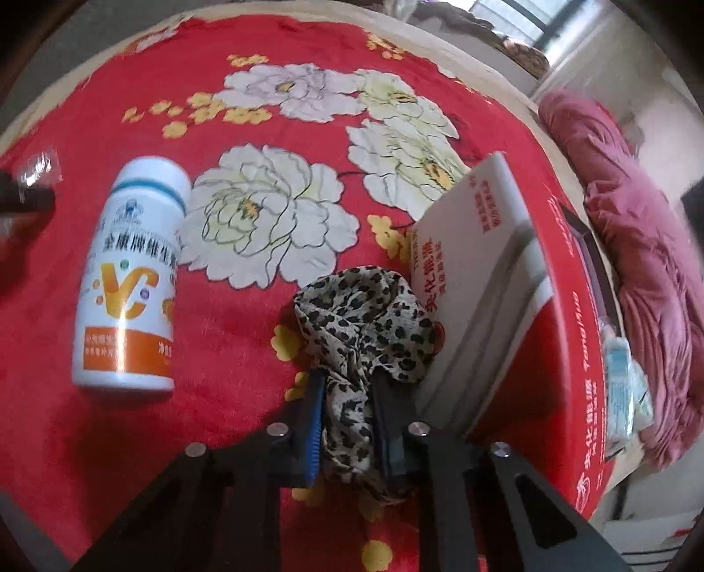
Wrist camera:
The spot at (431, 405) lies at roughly 4.3 inches from the camera.
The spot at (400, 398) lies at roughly 3.8 inches from the camera.
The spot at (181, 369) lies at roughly 4.0 inches from the camera.
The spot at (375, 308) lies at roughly 4.9 inches from the camera.
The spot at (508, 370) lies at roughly 3.1 inches from the camera.
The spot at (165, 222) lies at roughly 3.7 inches from the camera.
